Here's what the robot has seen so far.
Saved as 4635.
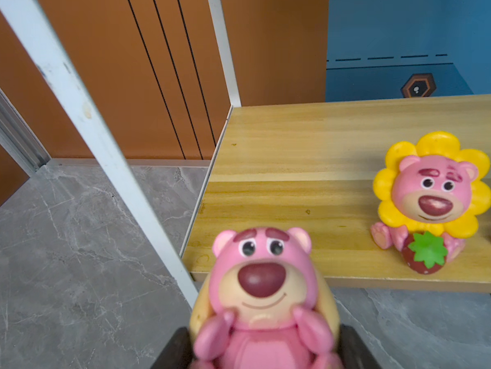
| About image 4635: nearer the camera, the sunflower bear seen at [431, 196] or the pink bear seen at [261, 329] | the pink bear |
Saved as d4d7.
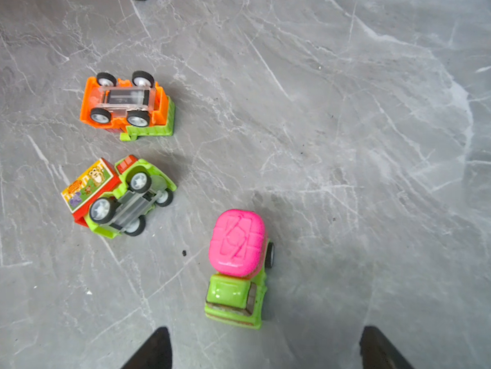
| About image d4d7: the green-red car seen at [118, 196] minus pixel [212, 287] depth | 2.5 cm |
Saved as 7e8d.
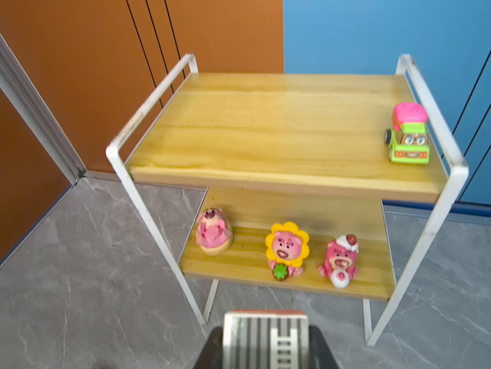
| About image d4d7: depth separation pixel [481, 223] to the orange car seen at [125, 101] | 3.5 cm |
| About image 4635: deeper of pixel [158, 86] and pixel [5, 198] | pixel [5, 198] |
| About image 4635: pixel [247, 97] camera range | 45.6 cm |
